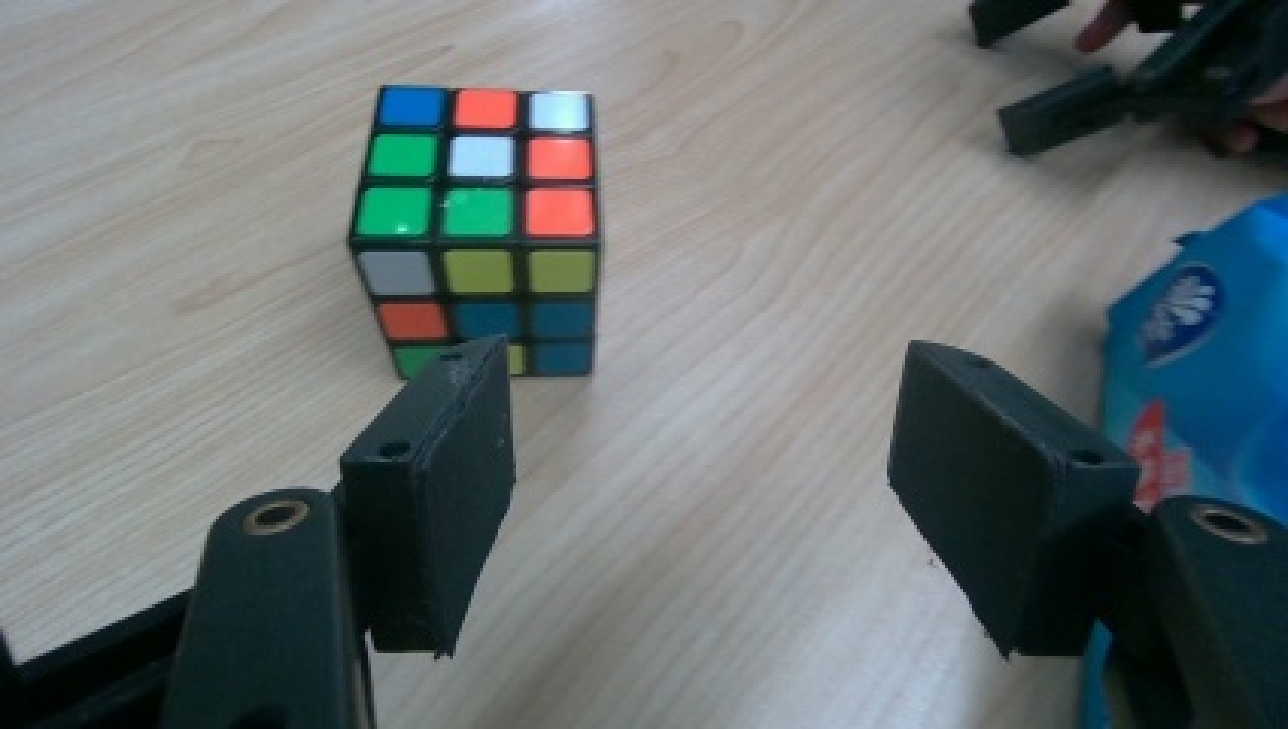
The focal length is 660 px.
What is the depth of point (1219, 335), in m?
0.167
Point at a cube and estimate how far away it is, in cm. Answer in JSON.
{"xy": [478, 229], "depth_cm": 14.6}
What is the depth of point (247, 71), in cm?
25.1
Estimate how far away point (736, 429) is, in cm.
19.2
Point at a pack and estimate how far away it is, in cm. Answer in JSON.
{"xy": [1201, 350], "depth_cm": 17.0}
